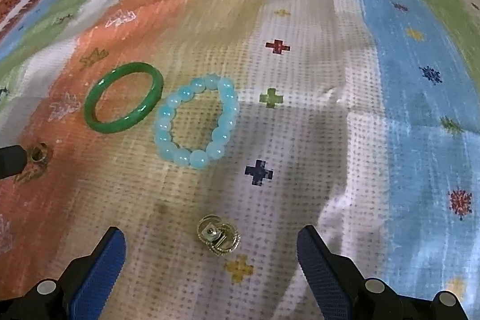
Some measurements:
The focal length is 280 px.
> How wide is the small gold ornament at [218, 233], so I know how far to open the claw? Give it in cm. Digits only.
2.5
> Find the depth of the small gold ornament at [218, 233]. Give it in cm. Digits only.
15.0
